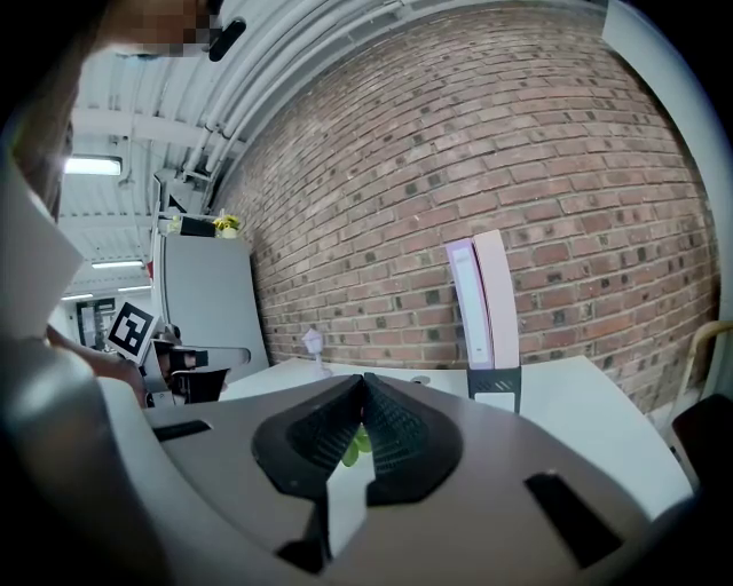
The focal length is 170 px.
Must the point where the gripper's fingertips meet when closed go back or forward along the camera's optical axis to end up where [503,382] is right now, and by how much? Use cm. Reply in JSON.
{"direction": "forward", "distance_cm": 10.1}

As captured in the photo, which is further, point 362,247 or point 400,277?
point 362,247

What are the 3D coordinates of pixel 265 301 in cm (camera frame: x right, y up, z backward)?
(-66.8, -7.2, -103.6)

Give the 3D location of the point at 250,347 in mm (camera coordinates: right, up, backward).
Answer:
(-692, -337, -885)

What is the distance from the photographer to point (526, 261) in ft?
1.202

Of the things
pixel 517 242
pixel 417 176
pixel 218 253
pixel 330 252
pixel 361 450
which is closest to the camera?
pixel 361 450

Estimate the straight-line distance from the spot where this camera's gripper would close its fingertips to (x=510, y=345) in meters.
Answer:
0.240

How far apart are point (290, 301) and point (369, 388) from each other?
2.915 ft

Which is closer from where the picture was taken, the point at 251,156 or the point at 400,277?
the point at 400,277

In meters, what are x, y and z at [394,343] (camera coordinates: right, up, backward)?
(0.097, -0.189, -0.592)

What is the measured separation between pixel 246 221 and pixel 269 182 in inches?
15.51

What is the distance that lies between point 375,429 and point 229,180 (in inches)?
96.13

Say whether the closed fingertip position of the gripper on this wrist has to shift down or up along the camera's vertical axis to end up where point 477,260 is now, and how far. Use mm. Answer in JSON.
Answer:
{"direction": "up", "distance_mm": 98}

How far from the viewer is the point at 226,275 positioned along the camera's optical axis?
83.5 cm

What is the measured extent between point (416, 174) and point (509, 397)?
0.627 metres

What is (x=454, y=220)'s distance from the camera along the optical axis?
0.457m

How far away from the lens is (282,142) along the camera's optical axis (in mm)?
868

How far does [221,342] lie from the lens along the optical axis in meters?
0.747

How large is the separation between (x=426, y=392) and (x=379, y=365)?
1.957ft

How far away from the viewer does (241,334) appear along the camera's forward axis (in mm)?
852

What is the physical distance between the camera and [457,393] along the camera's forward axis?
362 millimetres

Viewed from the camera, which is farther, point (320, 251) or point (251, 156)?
point (251, 156)

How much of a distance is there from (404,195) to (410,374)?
589 millimetres

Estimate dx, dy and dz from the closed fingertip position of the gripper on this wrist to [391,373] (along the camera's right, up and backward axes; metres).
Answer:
(0.089, -0.230, -0.446)

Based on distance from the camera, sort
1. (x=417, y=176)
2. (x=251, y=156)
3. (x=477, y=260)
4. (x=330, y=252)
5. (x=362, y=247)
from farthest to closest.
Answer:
(x=251, y=156) > (x=330, y=252) > (x=362, y=247) > (x=417, y=176) > (x=477, y=260)

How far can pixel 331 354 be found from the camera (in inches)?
29.82

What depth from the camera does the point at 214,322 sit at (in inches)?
29.03
